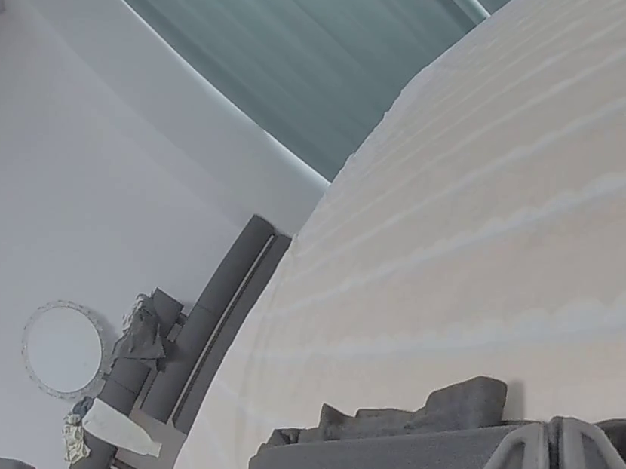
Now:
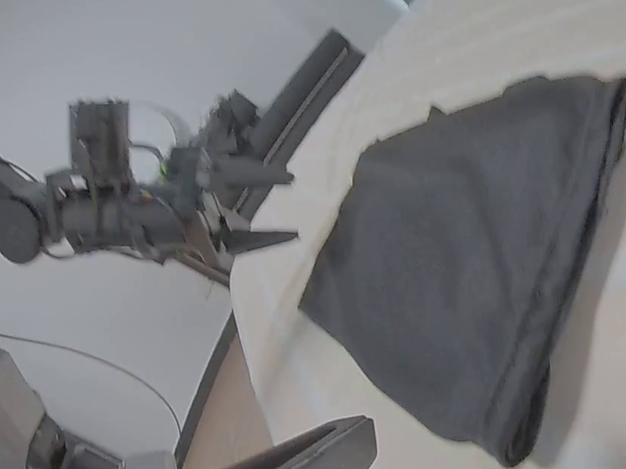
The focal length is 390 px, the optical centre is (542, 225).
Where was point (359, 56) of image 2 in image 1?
[284, 243]
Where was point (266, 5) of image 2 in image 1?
[184, 194]
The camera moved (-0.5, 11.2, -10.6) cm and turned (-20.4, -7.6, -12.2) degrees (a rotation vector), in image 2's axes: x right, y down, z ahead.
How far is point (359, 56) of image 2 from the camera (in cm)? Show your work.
Same point in image 1: (284, 243)
Lens distortion: too large to triangulate
Depth by eye ≈ 215.5 cm
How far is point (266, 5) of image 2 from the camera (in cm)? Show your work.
Same point in image 1: (184, 194)
Lens distortion: too large to triangulate
Depth by eye ≈ 181.1 cm
